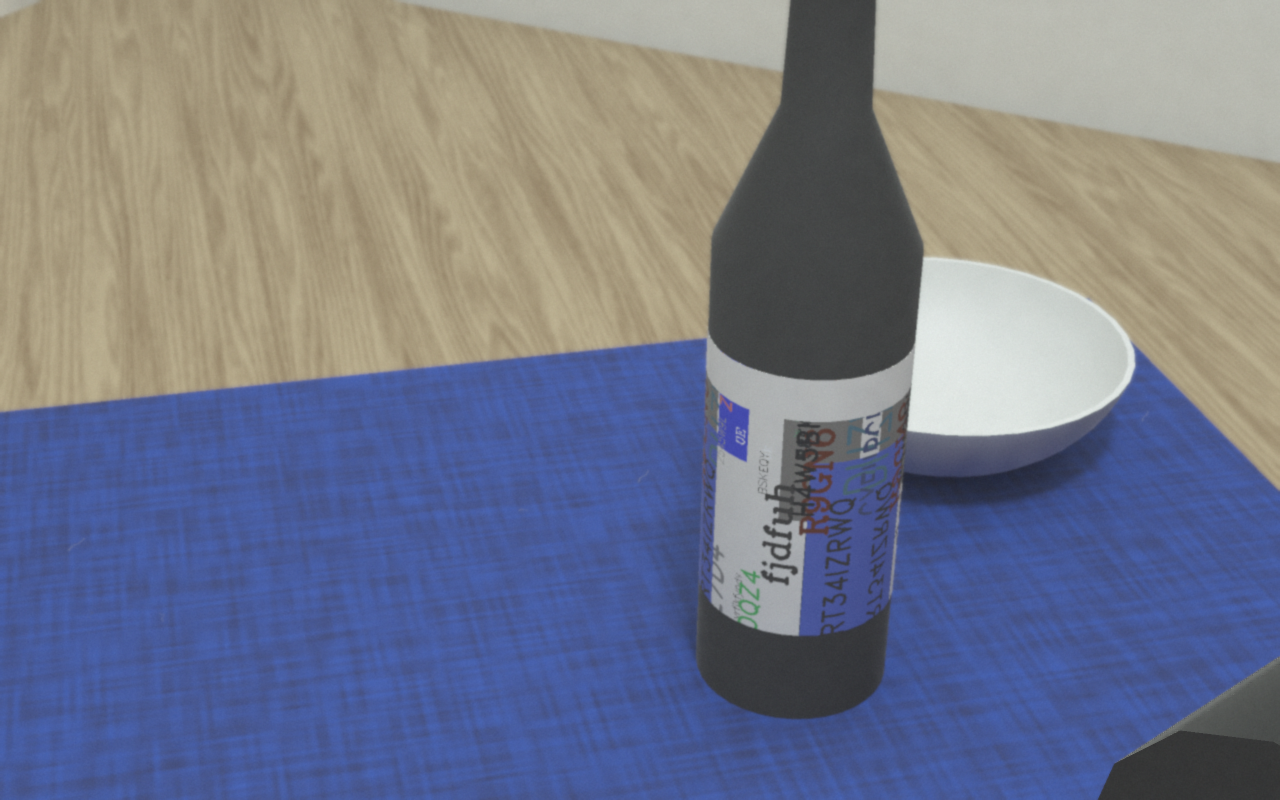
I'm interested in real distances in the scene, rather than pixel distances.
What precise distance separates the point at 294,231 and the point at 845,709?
2.104 meters

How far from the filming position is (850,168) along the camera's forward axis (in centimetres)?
67.1

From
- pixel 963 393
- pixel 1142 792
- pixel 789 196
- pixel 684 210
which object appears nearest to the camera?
pixel 1142 792

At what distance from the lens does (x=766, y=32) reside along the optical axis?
3.335 metres

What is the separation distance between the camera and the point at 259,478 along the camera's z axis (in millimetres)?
913

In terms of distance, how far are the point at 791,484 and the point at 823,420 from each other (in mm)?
29

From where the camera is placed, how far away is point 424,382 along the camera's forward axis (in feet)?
3.261

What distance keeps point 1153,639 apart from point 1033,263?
194.7 centimetres

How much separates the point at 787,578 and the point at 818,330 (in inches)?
4.10

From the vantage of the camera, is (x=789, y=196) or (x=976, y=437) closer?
(x=789, y=196)

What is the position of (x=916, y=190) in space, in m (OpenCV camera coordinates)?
(0.409, -0.310, 2.924)

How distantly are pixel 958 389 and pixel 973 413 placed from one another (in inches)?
0.95

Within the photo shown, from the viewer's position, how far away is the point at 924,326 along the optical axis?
1.011 meters

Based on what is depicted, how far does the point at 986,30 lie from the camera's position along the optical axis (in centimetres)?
315.8

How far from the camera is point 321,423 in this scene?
0.957 m

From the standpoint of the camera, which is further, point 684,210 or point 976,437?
point 684,210

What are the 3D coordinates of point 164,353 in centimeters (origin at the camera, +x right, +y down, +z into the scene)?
(-58.9, -5.8, 245.0)

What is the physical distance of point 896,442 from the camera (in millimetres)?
724

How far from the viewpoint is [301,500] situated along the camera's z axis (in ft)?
2.942

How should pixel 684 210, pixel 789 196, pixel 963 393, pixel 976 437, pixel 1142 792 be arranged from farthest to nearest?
pixel 684 210, pixel 963 393, pixel 976 437, pixel 789 196, pixel 1142 792

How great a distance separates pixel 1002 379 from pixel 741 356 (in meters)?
0.323

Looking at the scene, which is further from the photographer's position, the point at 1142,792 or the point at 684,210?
the point at 684,210

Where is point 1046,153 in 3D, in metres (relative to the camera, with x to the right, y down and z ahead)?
(0.628, -0.381, 3.057)
